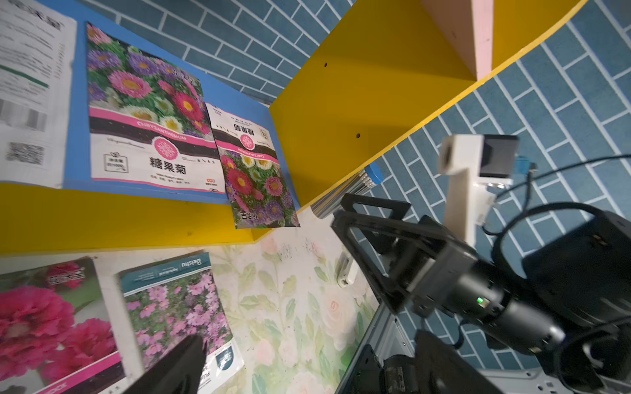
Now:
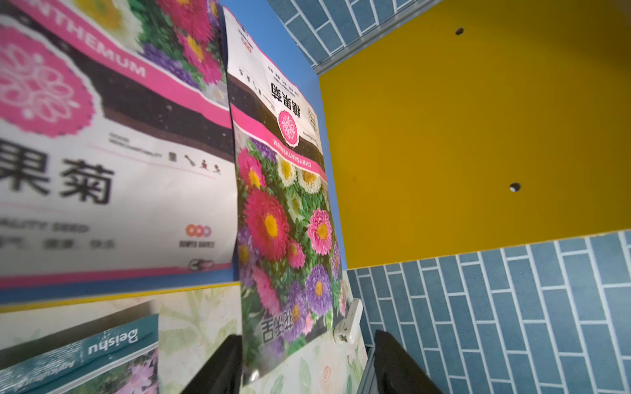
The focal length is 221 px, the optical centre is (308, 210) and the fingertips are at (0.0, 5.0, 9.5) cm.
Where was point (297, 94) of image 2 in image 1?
[251, 124]
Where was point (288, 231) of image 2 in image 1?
[251, 185]
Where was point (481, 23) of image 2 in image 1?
[333, 57]
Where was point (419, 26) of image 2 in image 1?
[308, 66]
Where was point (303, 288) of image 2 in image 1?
[263, 208]
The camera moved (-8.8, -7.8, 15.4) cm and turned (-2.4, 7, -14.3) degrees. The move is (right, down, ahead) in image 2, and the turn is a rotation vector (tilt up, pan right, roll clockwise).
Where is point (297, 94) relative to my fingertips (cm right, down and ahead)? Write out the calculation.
Match in image 1: (251, 124)
Lens distortion: small
With the camera's turn undone = (251, 124) rotated by (2.4, -7, 14.3) degrees = (246, 94)
Shift in x = 246 − 297 = -51 px
Pixels from centre = 246 − 308 = -62 px
Depth = (focal length × move right − pixels from centre × move ahead) ÷ shift = (221 × (-8.8) − (-62) × 15.4) ÷ (-51) = (-1944.8 − (-954.8)) ÷ (-51) = -990 ÷ (-51) = 19.4 cm
Right of the camera ≈ -0.9 cm
Down from the camera ≈ -9.5 cm
From the fingertips = (right, down, depth) − fingertips = (-0.9, -9.5, 19.4) − (0.0, 5.0, 9.5) = (-0.9, -14.5, 9.9) cm
Is that point where the fingertips would close? no
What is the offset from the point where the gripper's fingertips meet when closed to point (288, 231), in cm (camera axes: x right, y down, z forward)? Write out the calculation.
Match in image 1: (251, 185)
Lens distortion: small, but non-square pixels can throw off triangulation
Depth by eye ≈ 12.9 cm
Right of the camera = (x − centre x) × depth ÷ focal length = (288 − 308) × 12.9 ÷ 221 = -1.2 cm
Down from the camera = (y − centre y) × depth ÷ focal length = (231 − 210) × 12.9 ÷ 221 = 1.2 cm
From the fingertips = (right, down, depth) − fingertips = (-1.2, 1.2, 12.9) − (0.0, 5.0, 9.5) = (-1.2, -3.8, 3.4) cm
Is that point where the fingertips would close? no
